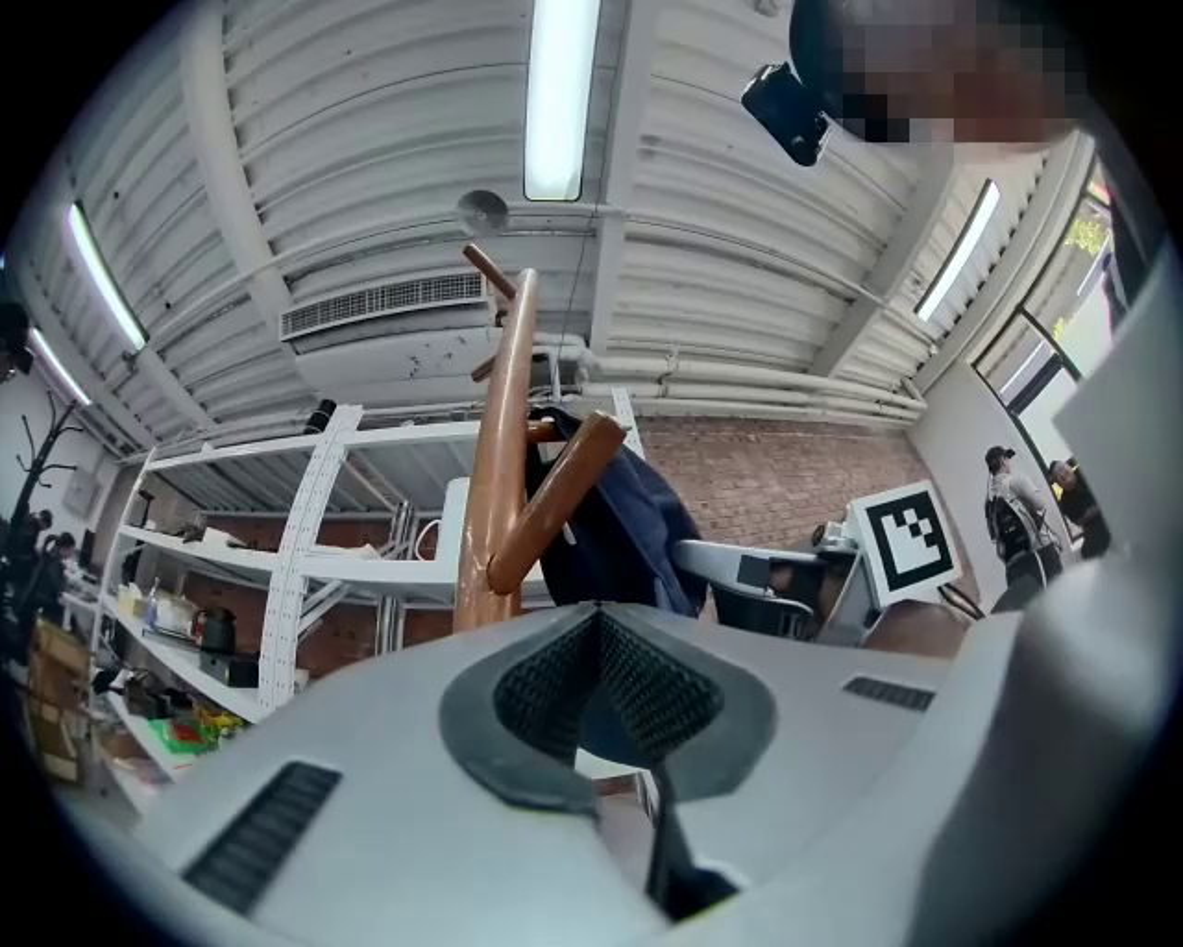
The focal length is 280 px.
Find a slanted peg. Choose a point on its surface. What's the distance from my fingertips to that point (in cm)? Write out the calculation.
Where the fingertips would meet: at (613, 597), depth ≈ 11.0 cm
Slanted peg: at (557, 489), depth ≈ 10.8 cm
Ahead = object depth - fingertip depth = 10.8 - 11.0 = -0.2 cm
Right of the fingertips ≈ -2.2 cm
Down from the fingertips ≈ -4.6 cm
Distance = sqrt(ahead^2 + right^2 + down^2) = sqrt((-0.2)^2 + (-2.2)^2 + (-4.6)^2) = 5.1 cm
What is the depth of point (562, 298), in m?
1.460
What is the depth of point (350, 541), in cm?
114.0
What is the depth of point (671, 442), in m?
1.723
